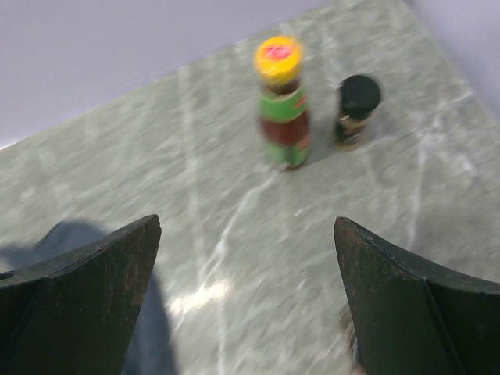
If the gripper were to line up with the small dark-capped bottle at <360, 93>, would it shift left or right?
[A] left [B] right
B
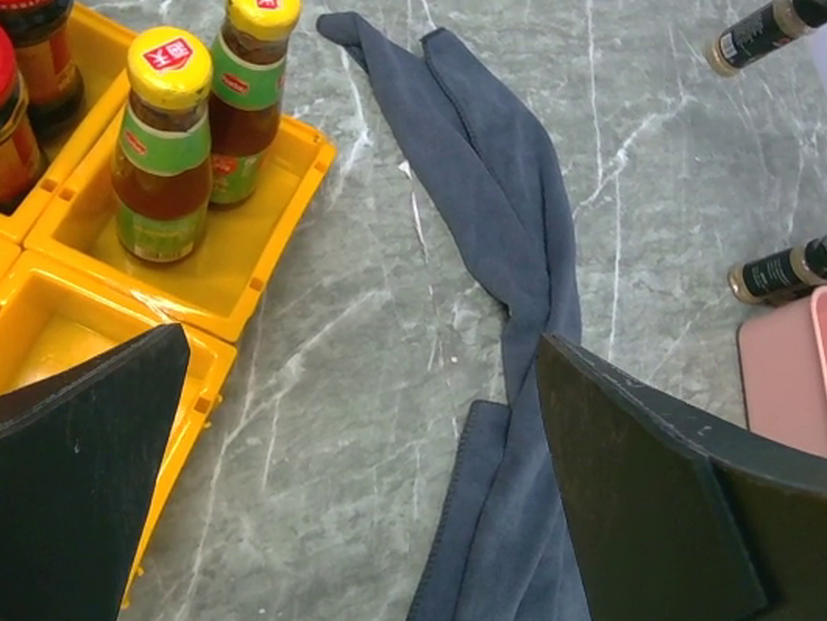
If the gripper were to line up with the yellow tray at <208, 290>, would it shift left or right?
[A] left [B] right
A
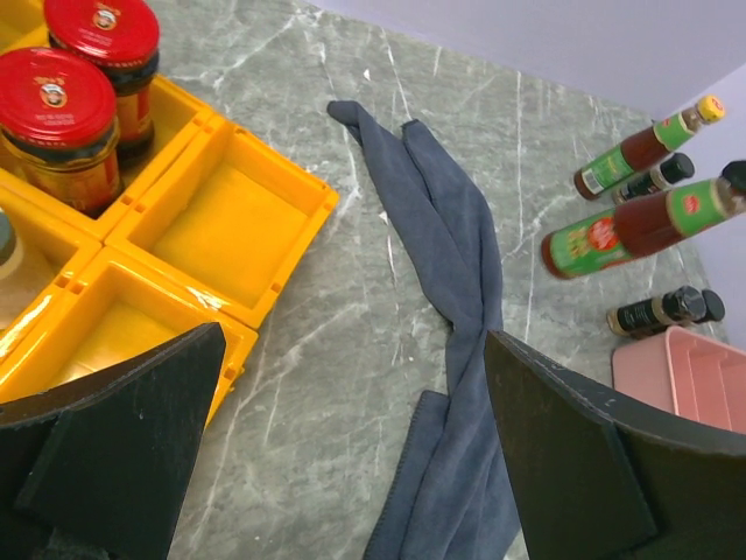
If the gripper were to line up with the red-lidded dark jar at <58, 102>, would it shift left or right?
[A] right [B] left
B
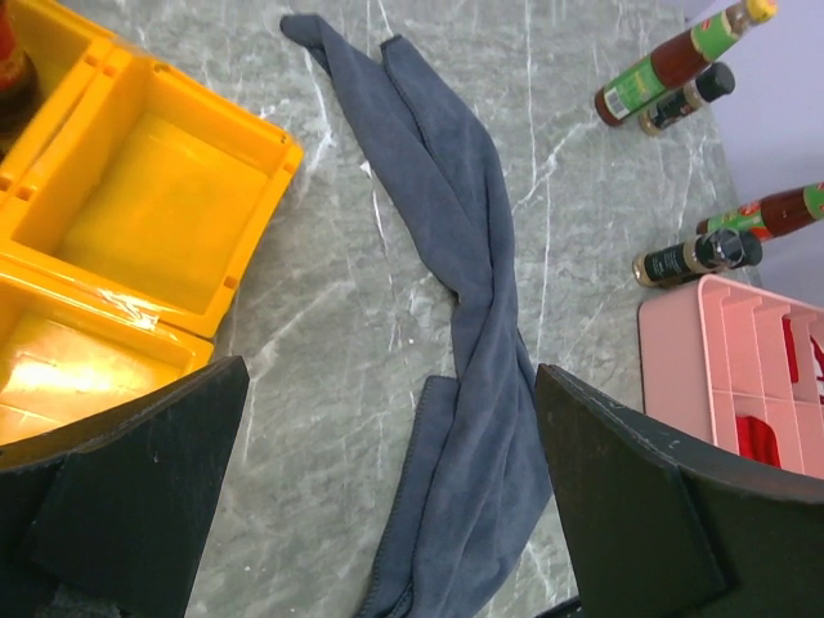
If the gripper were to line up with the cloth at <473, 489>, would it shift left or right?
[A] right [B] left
A
